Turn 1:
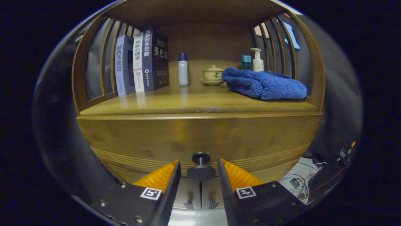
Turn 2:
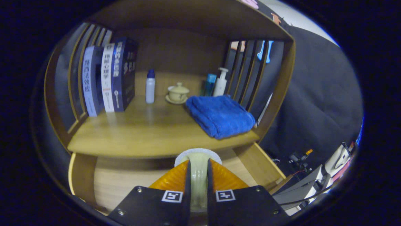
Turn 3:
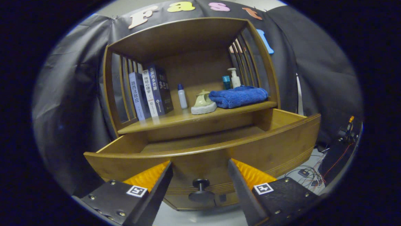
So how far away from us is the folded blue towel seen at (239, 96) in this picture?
0.317 m
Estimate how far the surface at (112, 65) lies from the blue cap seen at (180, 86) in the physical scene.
0.595 m
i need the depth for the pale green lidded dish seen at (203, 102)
0.340 m
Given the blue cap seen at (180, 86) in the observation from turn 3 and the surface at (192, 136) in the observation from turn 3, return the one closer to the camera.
the surface at (192, 136) in the observation from turn 3
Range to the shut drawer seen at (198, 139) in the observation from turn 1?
0.142 m
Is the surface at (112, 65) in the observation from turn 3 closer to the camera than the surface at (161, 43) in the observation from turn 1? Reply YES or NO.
NO
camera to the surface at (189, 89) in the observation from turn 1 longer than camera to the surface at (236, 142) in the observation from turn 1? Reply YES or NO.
YES
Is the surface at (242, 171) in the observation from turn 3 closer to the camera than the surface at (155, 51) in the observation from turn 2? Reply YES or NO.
YES
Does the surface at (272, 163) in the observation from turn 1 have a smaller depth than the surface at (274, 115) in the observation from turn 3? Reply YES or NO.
YES
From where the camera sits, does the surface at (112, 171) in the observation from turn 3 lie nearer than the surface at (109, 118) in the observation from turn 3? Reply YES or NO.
YES
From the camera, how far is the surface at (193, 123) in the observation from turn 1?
0.135 m
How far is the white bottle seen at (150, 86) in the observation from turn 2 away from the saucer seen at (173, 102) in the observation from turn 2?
0.110 m
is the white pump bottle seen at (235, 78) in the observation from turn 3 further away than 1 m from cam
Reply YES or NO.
NO
